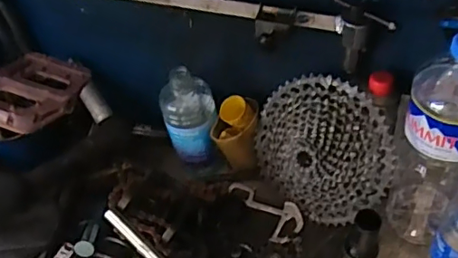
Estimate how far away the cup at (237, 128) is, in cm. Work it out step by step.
Edges: (238, 95), (234, 170)
True size ~ 10.8 cm
Size in pixels = sqrt((238 - 234)**2 + (170 - 95)**2) = 75 px
Focal length ~ 530 px
Distance from the camera = focal length * true size / size in pixels = 530 * 10.8 / 75 = 76.3 cm
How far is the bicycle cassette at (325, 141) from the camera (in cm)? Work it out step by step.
Edges: (326, 75), (326, 225)
True size ~ 19.1 cm
Size in pixels = 225 - 75 = 150 px
Distance from the camera = focal length * true size / size in pixels = 530 * 19.1 / 150 = 67.5 cm
